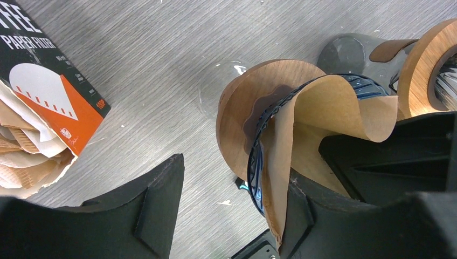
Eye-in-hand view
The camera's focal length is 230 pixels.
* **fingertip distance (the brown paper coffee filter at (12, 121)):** 0.122 m
